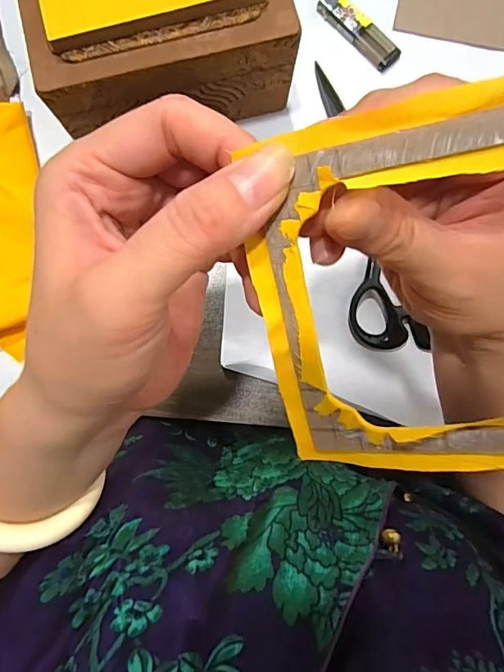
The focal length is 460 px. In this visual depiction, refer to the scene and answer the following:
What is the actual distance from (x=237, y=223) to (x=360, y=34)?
0.354m

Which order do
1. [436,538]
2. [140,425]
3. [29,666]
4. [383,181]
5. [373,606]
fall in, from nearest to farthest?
[383,181]
[29,666]
[373,606]
[436,538]
[140,425]

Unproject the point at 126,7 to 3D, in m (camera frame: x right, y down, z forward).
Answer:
(-0.080, -0.209, 0.270)

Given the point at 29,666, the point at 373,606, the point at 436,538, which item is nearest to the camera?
the point at 29,666

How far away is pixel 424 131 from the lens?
0.369 ft

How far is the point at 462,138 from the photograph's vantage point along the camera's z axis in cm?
11.1

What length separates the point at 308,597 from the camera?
0.704 feet

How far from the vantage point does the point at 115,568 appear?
214mm

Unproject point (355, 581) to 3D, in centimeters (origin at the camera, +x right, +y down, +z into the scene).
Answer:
(4.6, 10.9, 21.9)

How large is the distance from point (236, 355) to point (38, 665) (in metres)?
0.225

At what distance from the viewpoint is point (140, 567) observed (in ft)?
0.705

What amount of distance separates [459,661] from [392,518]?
65 millimetres

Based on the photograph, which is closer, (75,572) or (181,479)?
(75,572)

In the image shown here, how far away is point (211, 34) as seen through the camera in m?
0.280

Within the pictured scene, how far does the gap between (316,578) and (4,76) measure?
0.444m

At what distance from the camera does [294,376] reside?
154 mm

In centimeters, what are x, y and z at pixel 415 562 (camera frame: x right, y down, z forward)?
(7.6, 10.5, 22.9)

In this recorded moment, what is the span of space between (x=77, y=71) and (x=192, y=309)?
0.207 m

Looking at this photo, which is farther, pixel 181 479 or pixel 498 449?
pixel 181 479

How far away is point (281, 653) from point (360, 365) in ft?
0.719

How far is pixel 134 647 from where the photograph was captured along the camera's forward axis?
0.188 meters

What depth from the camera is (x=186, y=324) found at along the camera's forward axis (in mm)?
182
